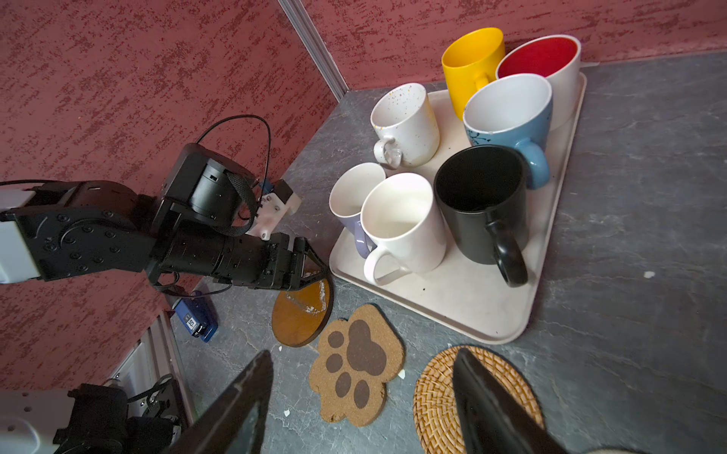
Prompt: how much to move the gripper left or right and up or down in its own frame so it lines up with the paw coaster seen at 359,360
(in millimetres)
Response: right 4 mm, then down 189 mm

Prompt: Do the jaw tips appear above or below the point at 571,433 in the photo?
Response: above

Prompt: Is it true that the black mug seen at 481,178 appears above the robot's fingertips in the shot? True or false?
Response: true

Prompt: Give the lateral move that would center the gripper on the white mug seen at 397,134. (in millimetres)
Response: right 61 mm

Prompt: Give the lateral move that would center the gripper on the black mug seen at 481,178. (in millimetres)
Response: right 142 mm

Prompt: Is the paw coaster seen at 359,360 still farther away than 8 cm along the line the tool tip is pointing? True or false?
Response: true

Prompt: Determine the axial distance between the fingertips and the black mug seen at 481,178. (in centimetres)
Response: 21.6 cm

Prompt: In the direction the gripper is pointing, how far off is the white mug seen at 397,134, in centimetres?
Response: 32.0 cm

